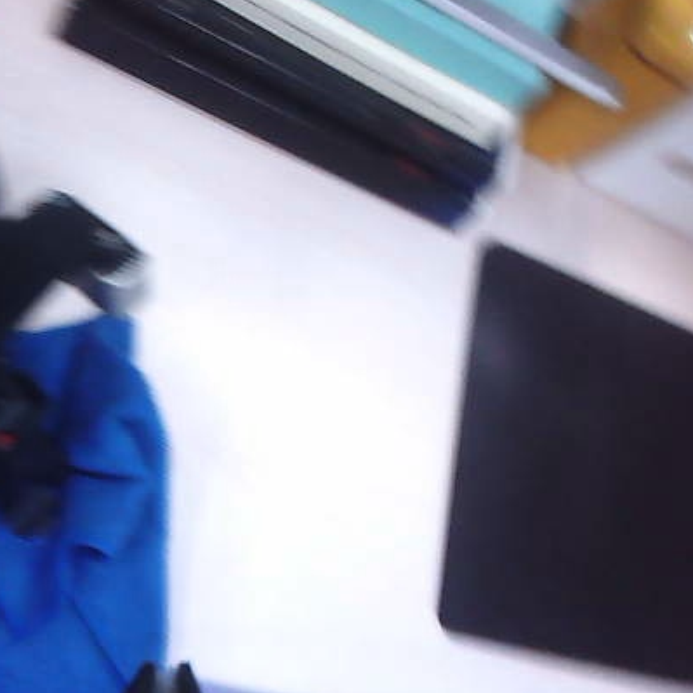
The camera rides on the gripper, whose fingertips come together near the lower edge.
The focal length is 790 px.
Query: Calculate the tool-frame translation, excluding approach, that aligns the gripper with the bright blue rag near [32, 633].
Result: left by 9.0 cm and down by 21.4 cm
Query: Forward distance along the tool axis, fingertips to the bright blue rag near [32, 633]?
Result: 18.3 cm
